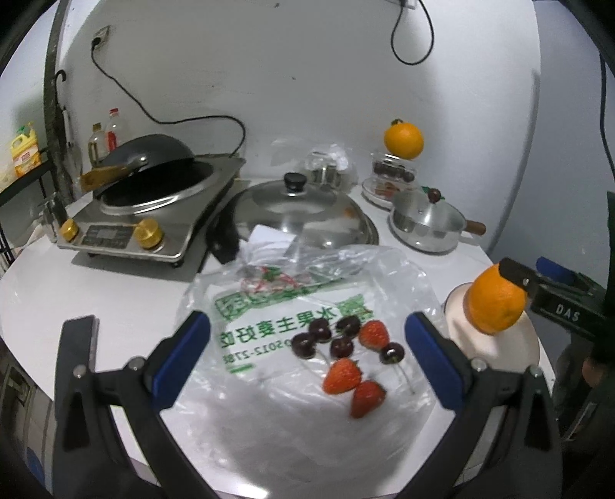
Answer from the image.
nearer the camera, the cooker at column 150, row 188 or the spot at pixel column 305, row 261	the spot at pixel column 305, row 261
